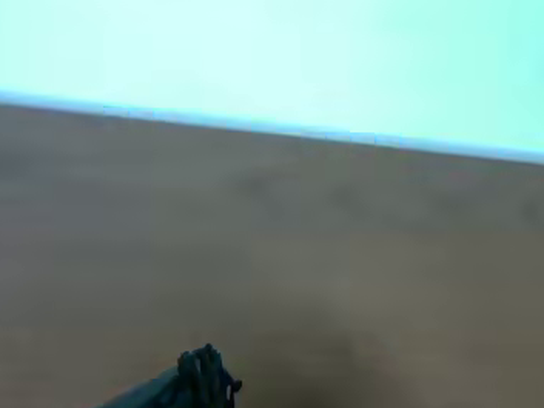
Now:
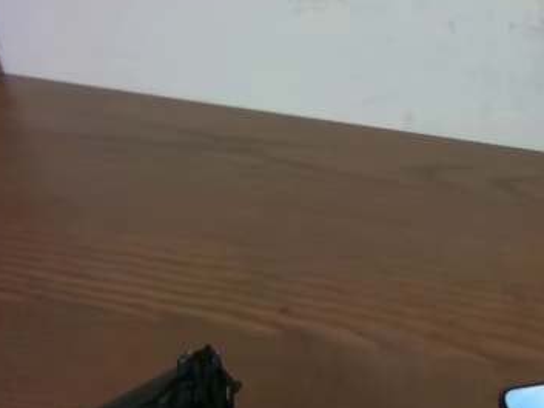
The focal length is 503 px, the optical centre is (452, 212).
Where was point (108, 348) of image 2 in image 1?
out of view
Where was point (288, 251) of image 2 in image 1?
[74, 330]
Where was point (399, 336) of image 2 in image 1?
out of view
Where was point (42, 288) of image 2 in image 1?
out of view
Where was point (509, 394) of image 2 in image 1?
out of view
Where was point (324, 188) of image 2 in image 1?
[125, 225]
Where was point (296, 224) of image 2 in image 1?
[86, 286]
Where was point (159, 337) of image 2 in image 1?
out of view
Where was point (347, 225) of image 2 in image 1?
[152, 280]
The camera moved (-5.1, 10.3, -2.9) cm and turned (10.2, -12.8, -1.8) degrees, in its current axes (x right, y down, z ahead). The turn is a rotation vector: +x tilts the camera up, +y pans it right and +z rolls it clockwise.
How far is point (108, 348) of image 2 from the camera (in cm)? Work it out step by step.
In image 1: out of view, so can't triangulate
Depth ≈ 28.9 cm
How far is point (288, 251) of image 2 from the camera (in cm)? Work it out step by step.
In image 1: (74, 330)
Lens distortion: too large to triangulate
Depth ≈ 38.8 cm
